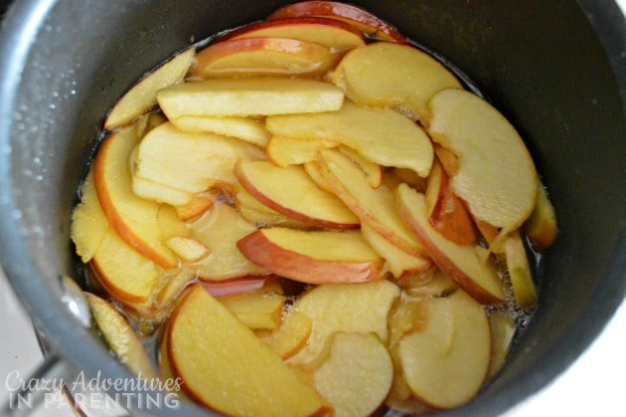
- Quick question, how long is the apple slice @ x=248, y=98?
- approx. 0.070m
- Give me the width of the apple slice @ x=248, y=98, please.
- approx. 0.013m
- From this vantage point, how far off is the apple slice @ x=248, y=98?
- approx. 0.364m
